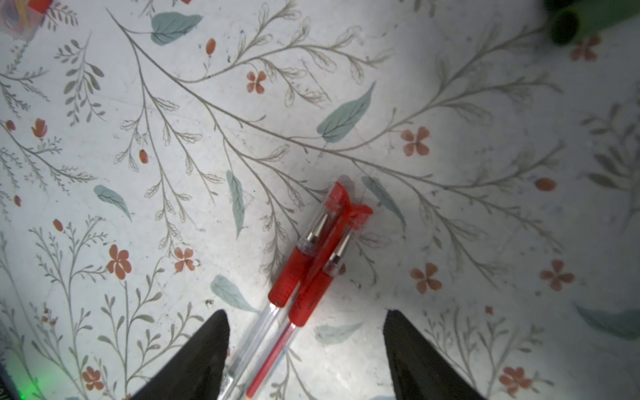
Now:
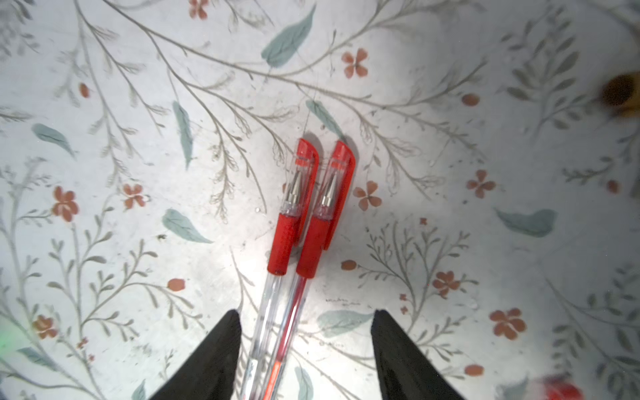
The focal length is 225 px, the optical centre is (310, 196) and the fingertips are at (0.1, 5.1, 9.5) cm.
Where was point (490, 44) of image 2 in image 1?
[568, 127]
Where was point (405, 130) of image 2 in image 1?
[470, 213]
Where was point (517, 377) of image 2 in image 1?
out of view
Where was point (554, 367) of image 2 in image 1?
out of view
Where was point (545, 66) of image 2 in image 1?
[635, 152]
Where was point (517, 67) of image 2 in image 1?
[601, 152]
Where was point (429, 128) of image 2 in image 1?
[497, 212]
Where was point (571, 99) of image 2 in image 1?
out of view
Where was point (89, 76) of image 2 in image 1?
[148, 144]
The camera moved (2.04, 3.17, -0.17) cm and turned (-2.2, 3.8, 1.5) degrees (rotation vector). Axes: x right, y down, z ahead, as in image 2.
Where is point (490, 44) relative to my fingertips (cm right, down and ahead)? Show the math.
In image 1: (568, 127)
Lens distortion: small
With the camera's turn undone = (568, 127) rotated by (2.2, -3.8, -1.5) degrees = (537, 116)
Shift in y = 116 − 44 = 72 px
Pixels from centre = 116 − 196 = -80 px
Depth = (focal length × move down − pixels from centre × move ahead) ÷ shift = (225 × 3.17 − (-80) × (-0.17)) ÷ 72 = (713.25 − 13.6) ÷ 72 = 699.65 ÷ 72 = 9.7 cm
Right of the camera ≈ 7.8 cm
Down from the camera ≈ -6.1 cm
From the fingertips = (right, down, depth) − fingertips = (7.8, -6.1, 9.7) − (0.1, 5.1, 9.5) = (7.7, -11.2, 0.2) cm
If I closed now, would that point be between the fingertips? no
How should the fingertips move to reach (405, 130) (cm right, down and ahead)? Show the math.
In image 1: (470, 213)
Lens distortion: small, but non-square pixels can throw off triangulation
Estimated depth ≈ 11.2 cm
Right of the camera ≈ 4.8 cm
Down from the camera ≈ -3.1 cm
From the fingertips = (right, down, depth) − fingertips = (4.8, -3.1, 11.2) − (0.1, 5.1, 9.5) = (4.7, -8.2, 1.7) cm
If I closed now, would that point be between the fingertips? no
